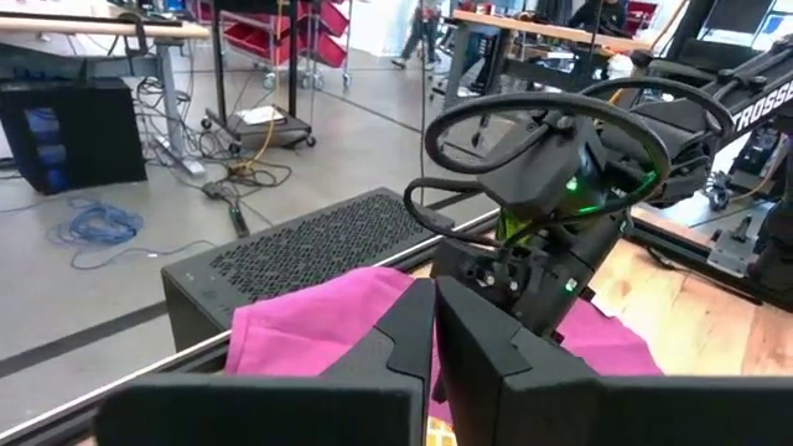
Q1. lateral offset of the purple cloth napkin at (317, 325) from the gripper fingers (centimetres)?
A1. 9.8 centimetres to the left, approximately.

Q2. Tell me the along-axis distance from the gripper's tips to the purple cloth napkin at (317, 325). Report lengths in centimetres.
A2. 26.7 centimetres forward.

